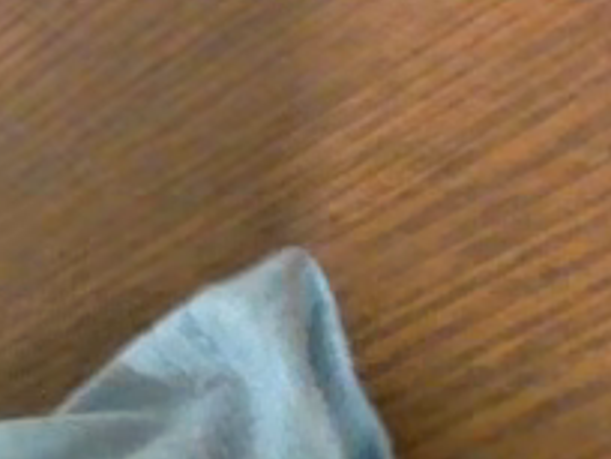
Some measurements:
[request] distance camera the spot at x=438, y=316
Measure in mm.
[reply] roughly 109 mm
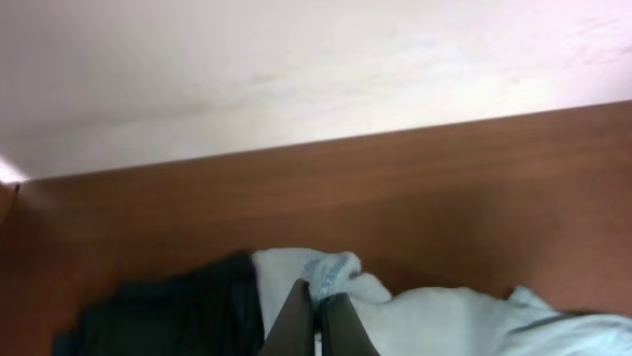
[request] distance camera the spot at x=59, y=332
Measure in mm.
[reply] roughly 526 mm
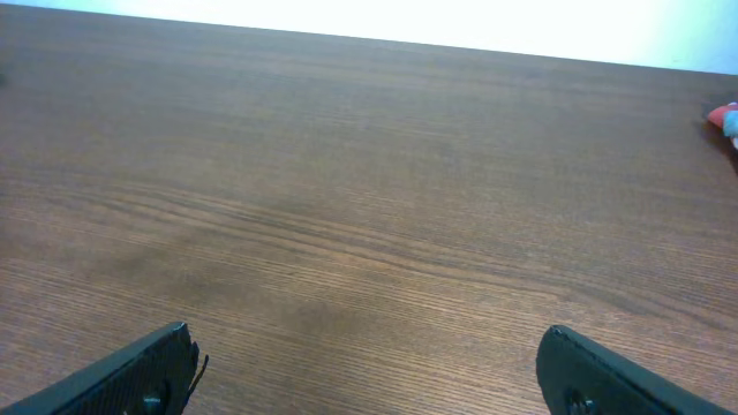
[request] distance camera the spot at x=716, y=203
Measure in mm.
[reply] roughly 326 mm
